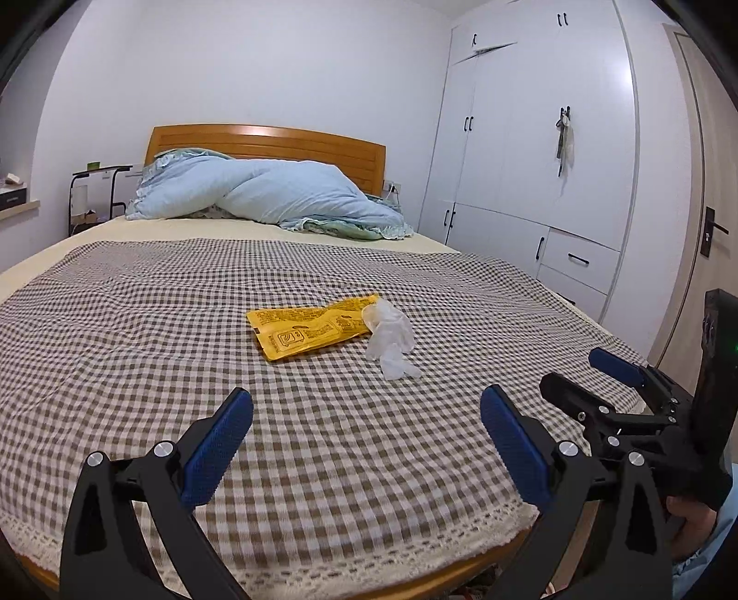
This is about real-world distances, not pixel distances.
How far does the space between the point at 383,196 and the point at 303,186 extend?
109.1 centimetres

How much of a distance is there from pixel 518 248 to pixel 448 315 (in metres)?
1.179

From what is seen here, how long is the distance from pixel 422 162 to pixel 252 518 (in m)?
2.443

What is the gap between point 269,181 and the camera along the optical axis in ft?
3.659

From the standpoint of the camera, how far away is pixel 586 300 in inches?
39.25

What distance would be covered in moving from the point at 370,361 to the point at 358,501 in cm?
18.4

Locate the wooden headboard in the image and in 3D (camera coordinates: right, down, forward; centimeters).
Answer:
(276, 143), at (-59.1, -112.4, 160.9)

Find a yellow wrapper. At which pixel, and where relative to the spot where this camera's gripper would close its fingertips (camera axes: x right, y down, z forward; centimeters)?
(310, 333), offset (-6.2, -0.9, 18.6)

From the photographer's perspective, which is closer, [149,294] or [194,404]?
[194,404]

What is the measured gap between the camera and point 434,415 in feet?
0.805

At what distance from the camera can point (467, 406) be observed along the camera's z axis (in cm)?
26.4

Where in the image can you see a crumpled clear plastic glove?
[391,341]

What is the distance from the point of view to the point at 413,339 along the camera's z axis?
0.365 meters

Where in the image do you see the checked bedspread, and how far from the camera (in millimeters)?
(138, 332), 259 millimeters

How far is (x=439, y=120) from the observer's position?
6.439 feet

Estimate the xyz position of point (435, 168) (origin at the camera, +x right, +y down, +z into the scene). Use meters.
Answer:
(0.576, -1.163, 2.070)

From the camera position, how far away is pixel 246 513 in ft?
0.411

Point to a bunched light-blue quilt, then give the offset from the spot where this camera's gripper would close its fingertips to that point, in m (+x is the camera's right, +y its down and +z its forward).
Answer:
(272, 194), offset (-0.395, -0.532, 0.968)

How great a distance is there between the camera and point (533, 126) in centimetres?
112.2

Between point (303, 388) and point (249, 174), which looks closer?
point (303, 388)

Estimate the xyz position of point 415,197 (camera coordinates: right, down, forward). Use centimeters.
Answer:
(42.2, -93.2, 220.0)

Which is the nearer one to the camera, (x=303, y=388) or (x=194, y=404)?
(x=194, y=404)
